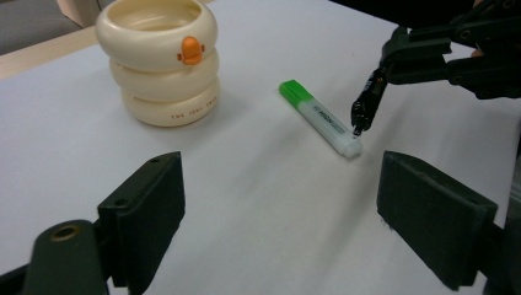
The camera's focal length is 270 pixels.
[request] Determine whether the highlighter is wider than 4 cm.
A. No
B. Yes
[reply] A
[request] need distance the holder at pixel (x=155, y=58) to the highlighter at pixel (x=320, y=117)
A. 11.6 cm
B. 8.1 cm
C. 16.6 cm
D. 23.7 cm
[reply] C
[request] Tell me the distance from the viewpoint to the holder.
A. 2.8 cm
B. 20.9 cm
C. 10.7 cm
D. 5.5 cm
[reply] B
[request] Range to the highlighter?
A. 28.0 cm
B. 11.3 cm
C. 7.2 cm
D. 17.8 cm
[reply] A
